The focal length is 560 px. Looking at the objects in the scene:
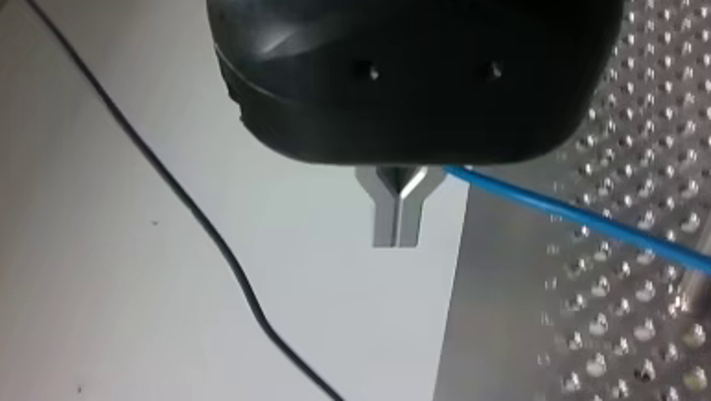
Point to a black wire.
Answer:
[196, 212]

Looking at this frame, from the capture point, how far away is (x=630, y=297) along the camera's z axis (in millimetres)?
272

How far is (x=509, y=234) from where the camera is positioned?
30.9 cm

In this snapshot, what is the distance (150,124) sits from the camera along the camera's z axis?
465mm

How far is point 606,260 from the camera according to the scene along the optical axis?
0.936 feet

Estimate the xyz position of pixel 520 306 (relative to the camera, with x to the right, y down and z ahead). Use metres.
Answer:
(0.084, 0.054, 0.287)

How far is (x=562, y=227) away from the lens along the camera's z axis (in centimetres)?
30.2

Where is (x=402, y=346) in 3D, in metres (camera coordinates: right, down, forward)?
(0.025, 0.078, 0.296)

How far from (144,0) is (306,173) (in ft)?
1.050

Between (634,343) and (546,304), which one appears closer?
(634,343)

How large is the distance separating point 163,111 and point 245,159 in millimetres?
110

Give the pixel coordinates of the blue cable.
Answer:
(590, 221)

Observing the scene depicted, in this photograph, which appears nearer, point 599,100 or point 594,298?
point 594,298

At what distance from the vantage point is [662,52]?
341 millimetres

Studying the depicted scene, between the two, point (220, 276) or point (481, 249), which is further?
point (220, 276)

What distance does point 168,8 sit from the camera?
55.4 cm

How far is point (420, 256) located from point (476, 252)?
0.031 m

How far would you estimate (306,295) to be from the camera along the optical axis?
1.085 feet

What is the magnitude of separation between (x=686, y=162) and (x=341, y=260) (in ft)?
0.642
